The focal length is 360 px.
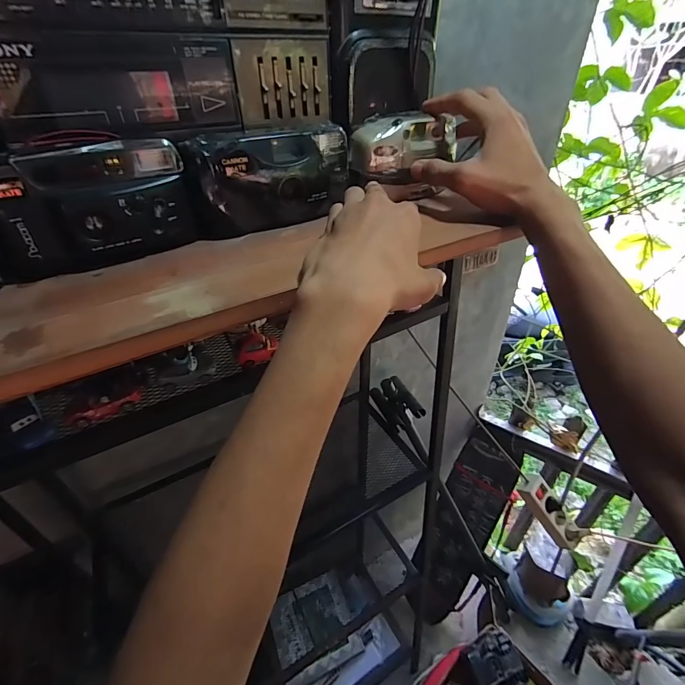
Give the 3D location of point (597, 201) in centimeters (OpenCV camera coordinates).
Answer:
(66.6, -36.7, 93.9)

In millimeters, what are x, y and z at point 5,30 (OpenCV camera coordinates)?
(-206, -190, 220)

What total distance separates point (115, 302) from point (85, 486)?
1.850 feet

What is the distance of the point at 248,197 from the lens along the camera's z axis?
11.07 inches

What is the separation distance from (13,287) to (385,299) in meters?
0.243

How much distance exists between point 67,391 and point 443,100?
0.427 m

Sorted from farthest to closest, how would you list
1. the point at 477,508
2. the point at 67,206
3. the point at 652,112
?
the point at 477,508
the point at 652,112
the point at 67,206

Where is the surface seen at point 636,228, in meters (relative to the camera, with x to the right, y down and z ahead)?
(0.765, -0.297, 0.937)

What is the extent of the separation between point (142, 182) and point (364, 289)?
0.579 ft

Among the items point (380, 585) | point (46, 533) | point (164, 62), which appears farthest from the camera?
point (380, 585)

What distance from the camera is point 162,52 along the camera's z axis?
26.0 cm

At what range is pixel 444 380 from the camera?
557 millimetres

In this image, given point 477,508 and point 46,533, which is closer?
point 46,533

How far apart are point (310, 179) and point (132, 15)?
0.154 meters

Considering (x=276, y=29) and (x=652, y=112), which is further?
(x=652, y=112)

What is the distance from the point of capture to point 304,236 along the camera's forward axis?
299mm

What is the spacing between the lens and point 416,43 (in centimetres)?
32.1

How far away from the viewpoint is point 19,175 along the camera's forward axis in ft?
0.698

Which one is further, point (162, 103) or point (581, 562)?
point (581, 562)

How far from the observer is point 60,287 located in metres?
0.238

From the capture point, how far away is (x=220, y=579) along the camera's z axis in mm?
164

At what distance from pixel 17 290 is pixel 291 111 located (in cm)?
25.6

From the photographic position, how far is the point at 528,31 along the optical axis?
602 mm
